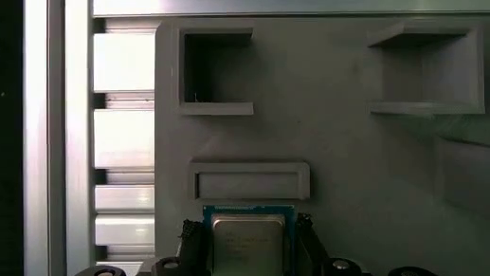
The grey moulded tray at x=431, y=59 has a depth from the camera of 0.18 metres.
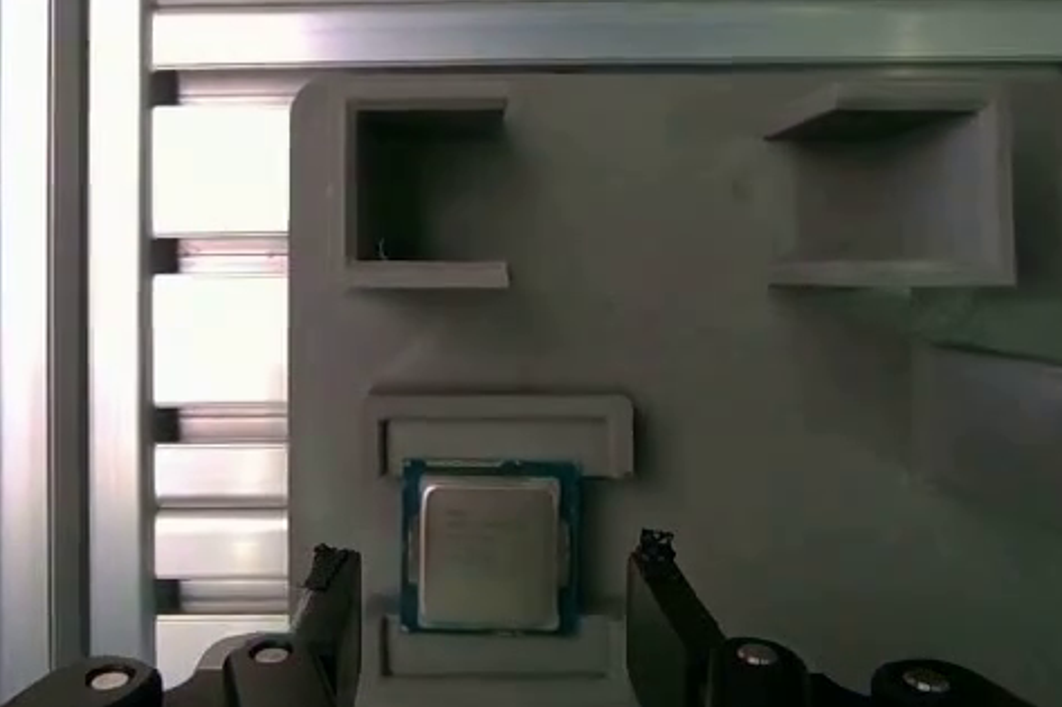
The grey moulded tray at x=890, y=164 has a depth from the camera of 0.20 metres.
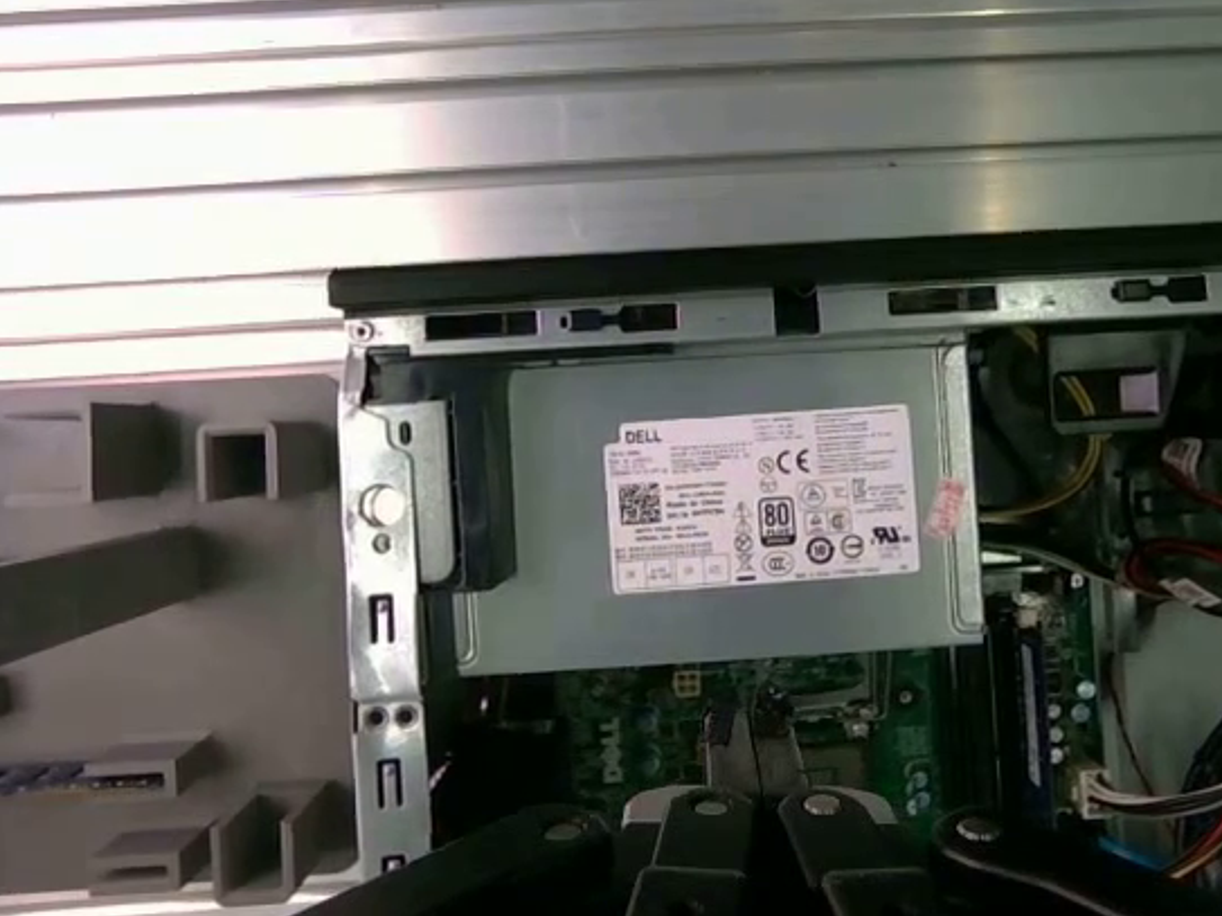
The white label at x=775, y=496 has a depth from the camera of 0.22 metres.
